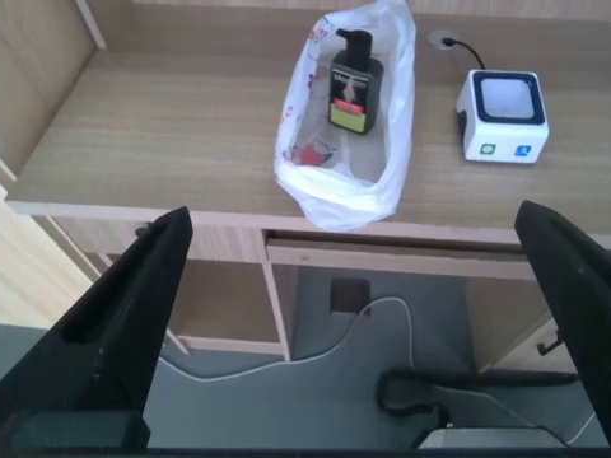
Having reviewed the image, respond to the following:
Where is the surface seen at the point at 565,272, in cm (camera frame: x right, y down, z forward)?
(6.4, 1.1, 10.3)

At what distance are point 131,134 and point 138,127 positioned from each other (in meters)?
0.01

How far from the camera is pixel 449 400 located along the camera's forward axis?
3.468 ft

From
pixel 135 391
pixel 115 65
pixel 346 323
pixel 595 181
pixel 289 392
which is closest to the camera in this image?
pixel 135 391

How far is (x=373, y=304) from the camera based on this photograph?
120.3 cm

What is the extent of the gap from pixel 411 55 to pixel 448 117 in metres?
0.11

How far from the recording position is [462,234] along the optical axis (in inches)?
20.23

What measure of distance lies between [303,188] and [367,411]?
78.3cm

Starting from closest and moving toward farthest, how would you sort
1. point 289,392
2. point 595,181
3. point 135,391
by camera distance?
point 135,391, point 595,181, point 289,392

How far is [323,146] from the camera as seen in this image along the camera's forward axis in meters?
0.58

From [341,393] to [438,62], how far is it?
795 mm

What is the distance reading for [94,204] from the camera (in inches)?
20.67

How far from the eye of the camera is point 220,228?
0.57 metres

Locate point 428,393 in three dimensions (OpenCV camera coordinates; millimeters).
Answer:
(310, 419, 1066)

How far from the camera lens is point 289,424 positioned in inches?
40.60

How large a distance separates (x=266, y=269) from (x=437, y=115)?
1.160 feet

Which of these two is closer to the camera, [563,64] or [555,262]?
[555,262]

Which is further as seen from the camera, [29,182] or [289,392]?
[289,392]

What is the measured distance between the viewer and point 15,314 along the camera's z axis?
1032 millimetres

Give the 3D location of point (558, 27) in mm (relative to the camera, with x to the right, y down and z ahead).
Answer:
(451, -361, 756)

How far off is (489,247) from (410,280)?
676 millimetres

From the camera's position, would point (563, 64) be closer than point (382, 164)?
No

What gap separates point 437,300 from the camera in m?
1.21
